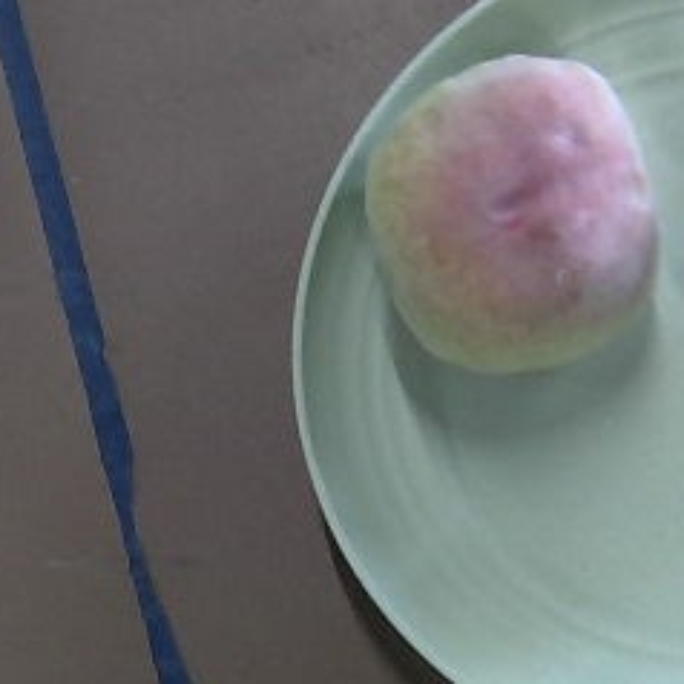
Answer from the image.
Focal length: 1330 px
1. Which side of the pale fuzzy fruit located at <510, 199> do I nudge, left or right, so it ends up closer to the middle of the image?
Right.
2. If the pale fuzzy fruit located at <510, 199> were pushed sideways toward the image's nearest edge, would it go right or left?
Right.
